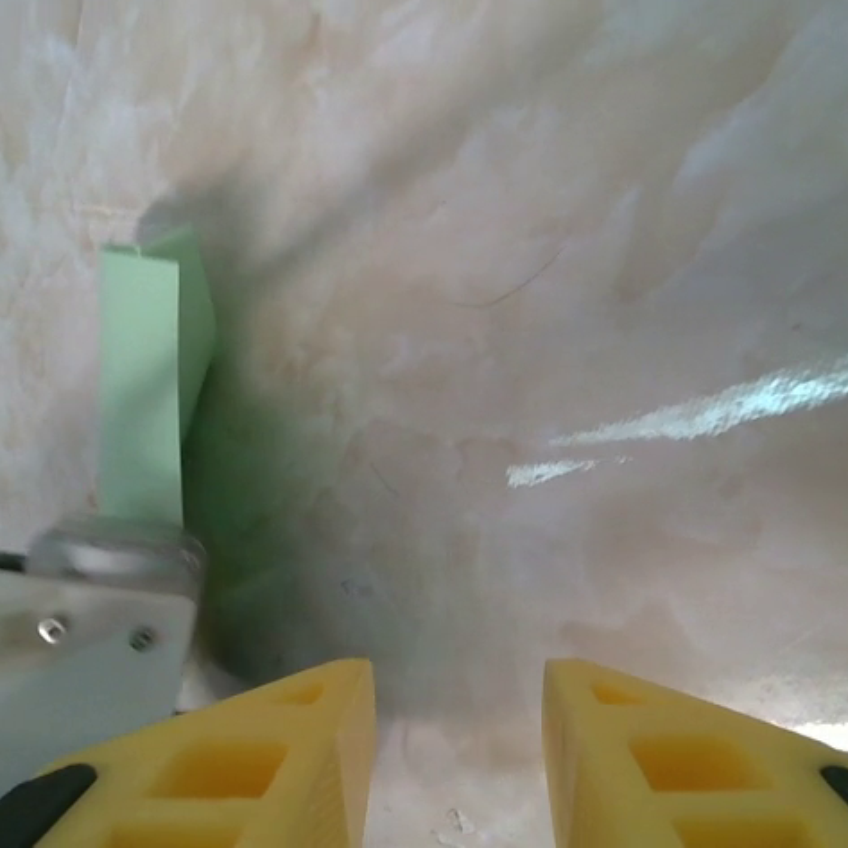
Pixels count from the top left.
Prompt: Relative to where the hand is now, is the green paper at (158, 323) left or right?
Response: Left.

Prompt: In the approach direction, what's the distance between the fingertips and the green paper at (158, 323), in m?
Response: 0.119 m.

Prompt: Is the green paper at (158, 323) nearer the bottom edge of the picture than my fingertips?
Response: No.

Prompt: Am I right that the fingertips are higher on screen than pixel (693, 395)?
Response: No.

